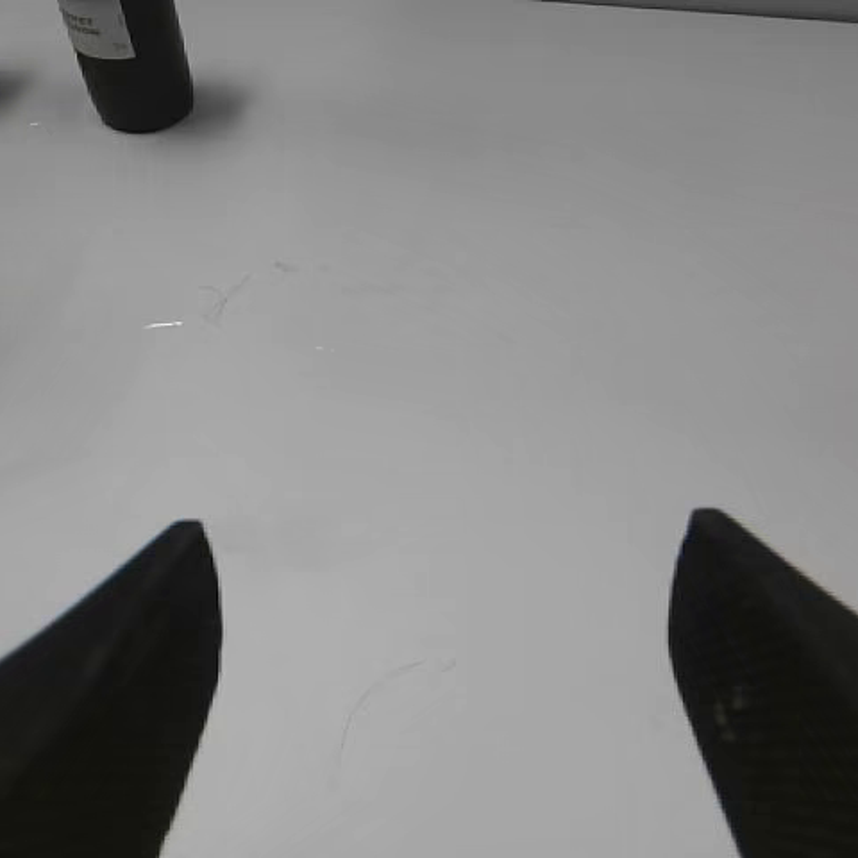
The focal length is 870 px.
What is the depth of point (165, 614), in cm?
9.8
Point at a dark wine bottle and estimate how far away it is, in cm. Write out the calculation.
Location: (127, 43)
Edge pixels: (83, 71), (182, 47)
Size in the image = √((182 − 83)² + (71 − 47)²) = 102 px
True size ≈ 5.6 cm
Distance from the camera = focal length × true size / size in the image = 870 × 5.6 / 102 = 47.8 cm
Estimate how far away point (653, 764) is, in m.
0.302
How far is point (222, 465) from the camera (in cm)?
37.5
